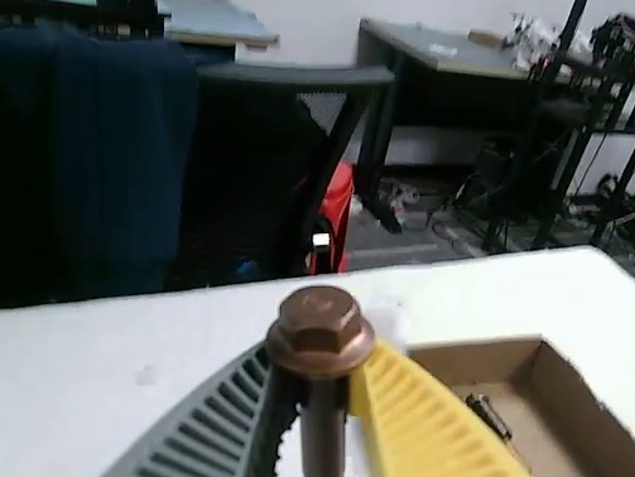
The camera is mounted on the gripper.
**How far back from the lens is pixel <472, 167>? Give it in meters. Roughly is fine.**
2.48 m.

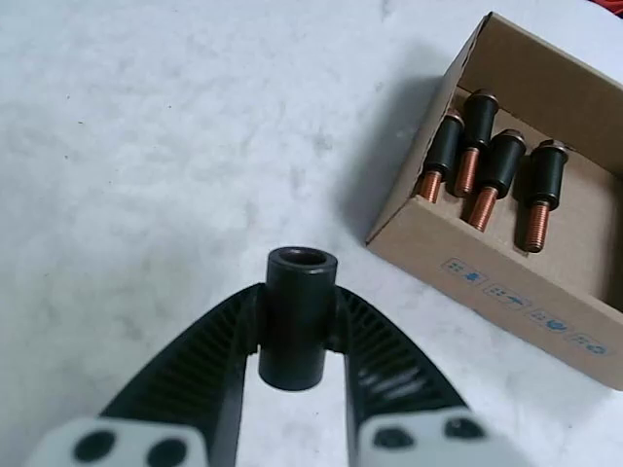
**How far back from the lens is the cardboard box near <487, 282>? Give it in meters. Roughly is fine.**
0.20 m.

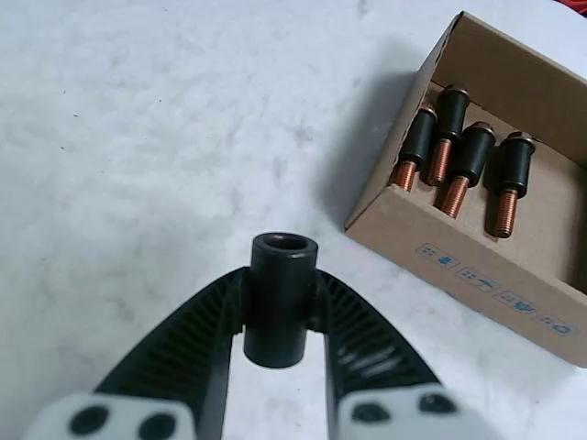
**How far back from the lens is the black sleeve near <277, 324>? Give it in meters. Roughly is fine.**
0.12 m.

